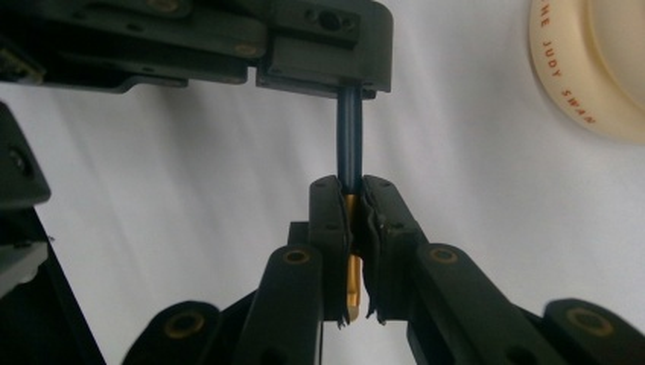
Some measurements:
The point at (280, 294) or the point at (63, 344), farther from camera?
The point at (63, 344).

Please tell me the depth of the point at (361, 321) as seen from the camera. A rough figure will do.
16cm.

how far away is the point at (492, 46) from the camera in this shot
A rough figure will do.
15cm.

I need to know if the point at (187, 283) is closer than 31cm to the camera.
Yes.

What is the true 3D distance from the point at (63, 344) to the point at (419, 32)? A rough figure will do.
23cm.

